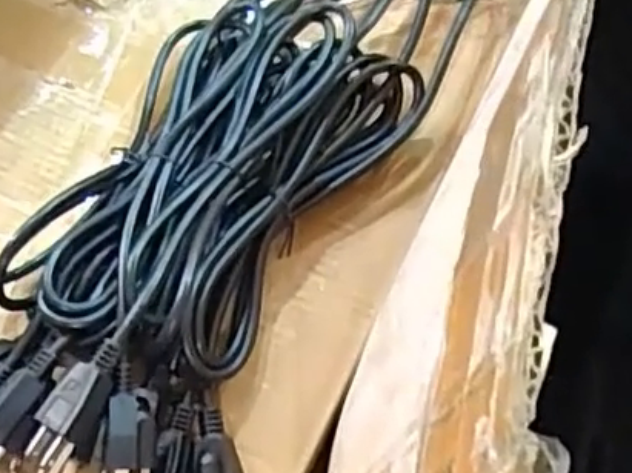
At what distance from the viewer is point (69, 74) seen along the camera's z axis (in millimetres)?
573

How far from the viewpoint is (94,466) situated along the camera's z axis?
0.439 m

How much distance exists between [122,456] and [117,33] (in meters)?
0.304

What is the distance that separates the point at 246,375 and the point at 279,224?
0.085 metres

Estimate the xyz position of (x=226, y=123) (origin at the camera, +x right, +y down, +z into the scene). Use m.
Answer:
(-0.052, -0.065, 0.503)

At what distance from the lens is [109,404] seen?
412 mm

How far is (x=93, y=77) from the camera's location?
570 mm

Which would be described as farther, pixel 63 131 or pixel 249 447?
pixel 63 131

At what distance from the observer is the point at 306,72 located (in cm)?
51.6

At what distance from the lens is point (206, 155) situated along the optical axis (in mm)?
494

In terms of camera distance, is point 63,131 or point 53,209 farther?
point 63,131

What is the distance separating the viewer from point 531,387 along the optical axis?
0.626 feet

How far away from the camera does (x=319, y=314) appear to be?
50.1 cm

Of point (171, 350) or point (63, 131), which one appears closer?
point (171, 350)

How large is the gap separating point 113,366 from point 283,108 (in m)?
0.180

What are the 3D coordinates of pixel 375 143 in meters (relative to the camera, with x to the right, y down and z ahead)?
(0.033, -0.055, 0.530)

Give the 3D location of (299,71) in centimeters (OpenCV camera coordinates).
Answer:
(-1.1, -9.8, 52.6)

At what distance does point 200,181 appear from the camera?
48.3 centimetres

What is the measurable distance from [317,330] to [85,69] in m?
0.238

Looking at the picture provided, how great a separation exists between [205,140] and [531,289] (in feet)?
1.051

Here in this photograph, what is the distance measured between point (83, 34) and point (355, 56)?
0.188 m
